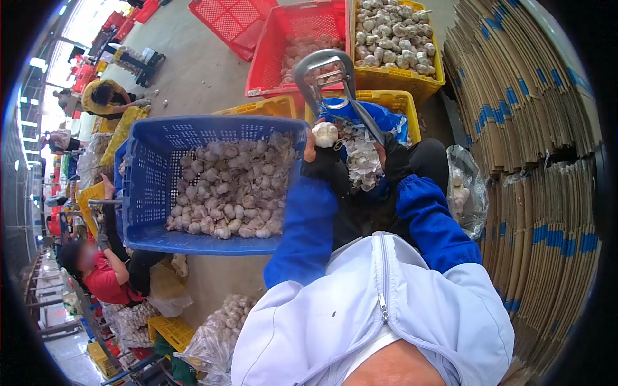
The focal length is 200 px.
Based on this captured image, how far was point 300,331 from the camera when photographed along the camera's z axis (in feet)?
0.600

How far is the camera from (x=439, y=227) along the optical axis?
1.096 ft

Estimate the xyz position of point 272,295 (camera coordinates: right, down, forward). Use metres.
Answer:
(-0.051, 0.163, 0.276)

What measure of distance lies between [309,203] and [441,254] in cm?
28.4

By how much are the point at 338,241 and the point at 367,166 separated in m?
0.221

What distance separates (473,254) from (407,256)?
0.142 metres

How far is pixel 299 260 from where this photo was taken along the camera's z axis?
0.352 meters

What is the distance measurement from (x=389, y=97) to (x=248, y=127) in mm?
500

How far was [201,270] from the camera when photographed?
113.3 cm

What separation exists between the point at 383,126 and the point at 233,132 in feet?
1.591

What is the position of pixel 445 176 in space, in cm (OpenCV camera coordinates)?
(36.3, -4.0, 41.9)

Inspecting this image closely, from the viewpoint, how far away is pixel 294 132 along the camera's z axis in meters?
0.617

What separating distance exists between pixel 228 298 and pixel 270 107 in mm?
1028

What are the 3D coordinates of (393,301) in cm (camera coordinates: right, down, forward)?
(11.2, 14.0, 20.5)

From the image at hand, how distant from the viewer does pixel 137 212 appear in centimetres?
44.0

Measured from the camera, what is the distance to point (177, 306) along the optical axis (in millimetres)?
1020

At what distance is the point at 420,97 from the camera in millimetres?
720

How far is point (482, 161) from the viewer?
0.527m
